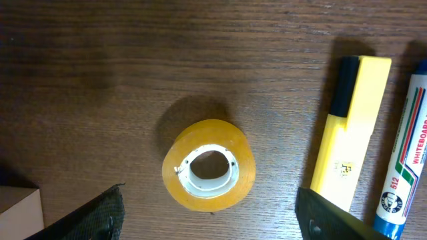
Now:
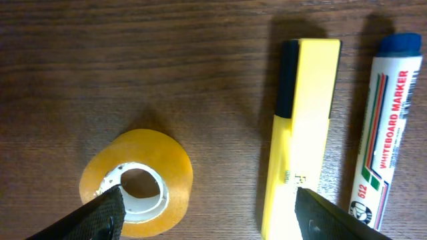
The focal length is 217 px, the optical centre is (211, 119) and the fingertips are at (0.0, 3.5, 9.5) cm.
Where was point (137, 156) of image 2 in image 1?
[219, 139]
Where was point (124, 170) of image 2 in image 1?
[202, 152]
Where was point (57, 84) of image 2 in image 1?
[150, 76]
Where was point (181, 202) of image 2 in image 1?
[248, 181]
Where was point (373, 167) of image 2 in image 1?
[406, 162]
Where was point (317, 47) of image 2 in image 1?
[374, 63]
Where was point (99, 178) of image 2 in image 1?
[182, 156]
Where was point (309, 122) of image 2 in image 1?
[359, 121]
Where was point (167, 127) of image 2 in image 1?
[236, 119]
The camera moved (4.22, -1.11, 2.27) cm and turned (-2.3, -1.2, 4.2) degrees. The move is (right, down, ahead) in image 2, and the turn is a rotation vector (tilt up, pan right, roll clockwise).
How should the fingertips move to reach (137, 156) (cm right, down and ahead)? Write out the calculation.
Same point in image 1: (219, 139)
Lens distortion: small
With the camera's turn undone = (219, 139) rotated by (2.3, 1.2, -4.2) degrees = (225, 129)
Parallax in x = 225 − 137 = 88 px
Pixels from centre = 225 − 211 = 14 px
Depth = (focal length × move right − pixels from centre × move ahead) / parallax = (217 × 4.22 − 14 × 2.27) / 88 = (915.74 − 31.78) / 88 = 883.96 / 88 = 10.0 cm
Right of the camera = (x − centre x) × depth / focal length = (137 − 211) × 10.0 / 217 = -3.4 cm
Down from the camera = (y − centre y) × depth / focal length = (156 − 119) × 10.0 / 217 = 1.7 cm
From the fingertips = (right, down, depth) − fingertips = (-3.4, 1.7, 10.0) − (0.0, 3.5, 9.5) = (-3.4, -1.8, 0.5) cm
Would closing now pinch that exact spot? maybe
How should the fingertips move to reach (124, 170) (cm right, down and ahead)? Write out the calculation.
Same point in image 1: (202, 152)
Lens distortion: small
With the camera's turn undone = (202, 152) rotated by (2.3, 1.2, -4.2) degrees = (209, 144)
Parallax in x = 209 − 124 = 85 px
Pixels from centre = 209 − 211 = -2 px
Depth = (focal length × move right − pixels from centre × move ahead) / parallax = (217 × 4.22 − (-2) × 2.27) / 85 = (915.74 − (-4.54)) / 85 = 920.28 / 85 = 10.8 cm
Right of the camera = (x − centre x) × depth / focal length = (124 − 211) × 10.8 / 217 = -4.3 cm
Down from the camera = (y − centre y) × depth / focal length = (170 − 119) × 10.8 / 217 = 2.5 cm
From the fingertips = (right, down, depth) − fingertips = (-4.3, 2.5, 10.8) − (0.0, 3.5, 9.5) = (-4.3, -1.0, 1.3) cm
Would closing now pinch that exact spot? no
